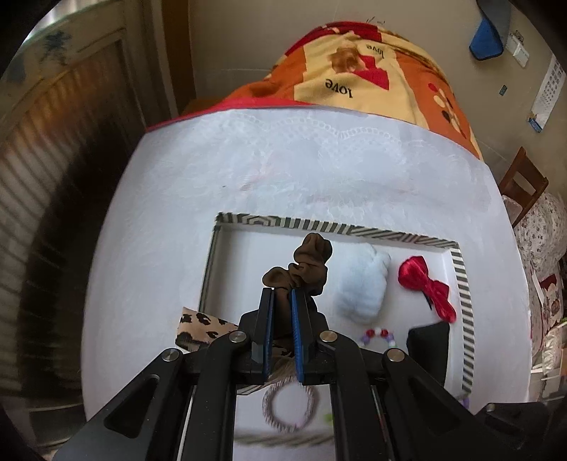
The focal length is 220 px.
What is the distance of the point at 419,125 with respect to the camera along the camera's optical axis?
0.30 meters

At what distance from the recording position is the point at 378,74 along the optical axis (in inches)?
11.98

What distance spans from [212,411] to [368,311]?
181 millimetres

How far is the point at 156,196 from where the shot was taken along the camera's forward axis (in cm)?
25.2

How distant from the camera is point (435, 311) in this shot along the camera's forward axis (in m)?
0.23

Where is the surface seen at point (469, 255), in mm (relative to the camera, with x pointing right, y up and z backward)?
(330, -31, -282)

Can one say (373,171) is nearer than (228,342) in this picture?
No

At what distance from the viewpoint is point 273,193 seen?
0.27m

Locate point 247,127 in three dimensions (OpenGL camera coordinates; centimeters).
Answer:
(-5.0, 15.4, -27.5)

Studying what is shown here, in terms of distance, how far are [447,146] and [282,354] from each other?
44.4 cm

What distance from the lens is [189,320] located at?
105 mm

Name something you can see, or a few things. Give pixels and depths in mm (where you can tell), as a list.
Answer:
- orange blanket (372,78): 301 mm
- grey ring (289,406)
- white table (284,167): 278 mm
- brown scrunchie (303,268): 125 mm
- red bow (425,284): 226 mm
- striped tray (319,225): 233 mm

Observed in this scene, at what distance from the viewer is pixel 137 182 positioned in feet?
0.84

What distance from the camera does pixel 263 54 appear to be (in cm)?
43.4

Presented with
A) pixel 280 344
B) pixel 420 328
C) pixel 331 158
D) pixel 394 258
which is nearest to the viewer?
pixel 280 344

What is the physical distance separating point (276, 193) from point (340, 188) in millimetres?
86

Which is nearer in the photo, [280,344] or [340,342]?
[340,342]

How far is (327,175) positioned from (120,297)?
304 mm
